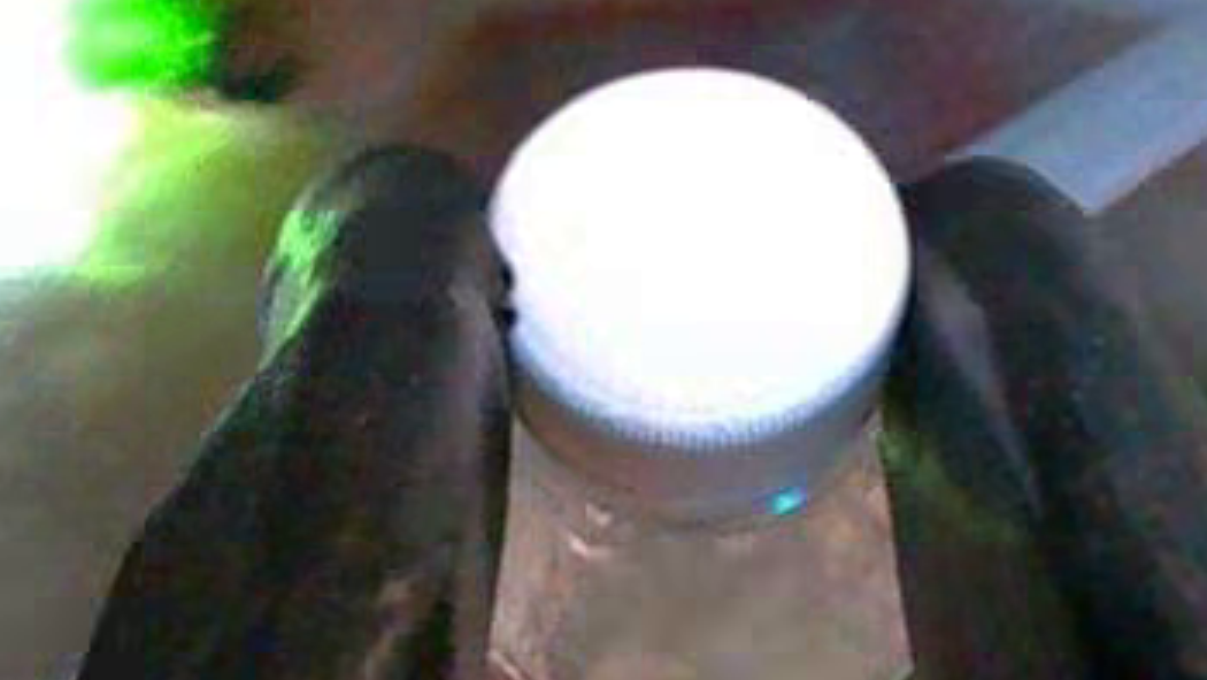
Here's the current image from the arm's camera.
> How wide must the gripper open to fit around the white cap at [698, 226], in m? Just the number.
0.025
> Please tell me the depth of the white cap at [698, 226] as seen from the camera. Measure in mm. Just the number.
89
